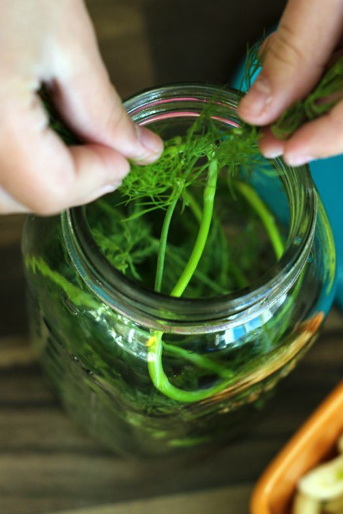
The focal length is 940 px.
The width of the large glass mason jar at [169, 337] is 0.131 m.
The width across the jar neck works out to 0.085 m.
